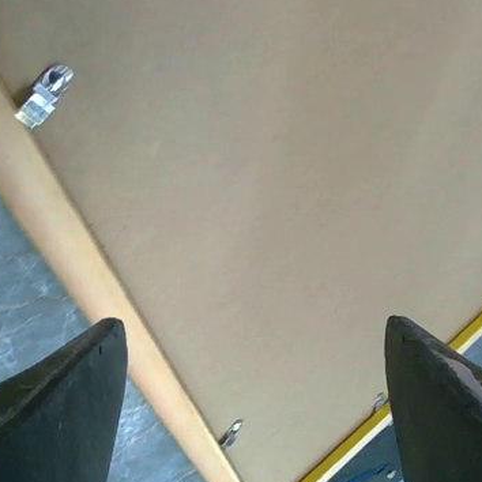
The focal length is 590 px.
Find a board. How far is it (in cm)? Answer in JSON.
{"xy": [293, 176], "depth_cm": 24.9}
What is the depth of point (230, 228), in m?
0.240
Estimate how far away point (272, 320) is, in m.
0.292
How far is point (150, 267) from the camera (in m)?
0.221
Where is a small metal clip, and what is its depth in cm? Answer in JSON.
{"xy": [53, 82], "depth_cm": 16.4}
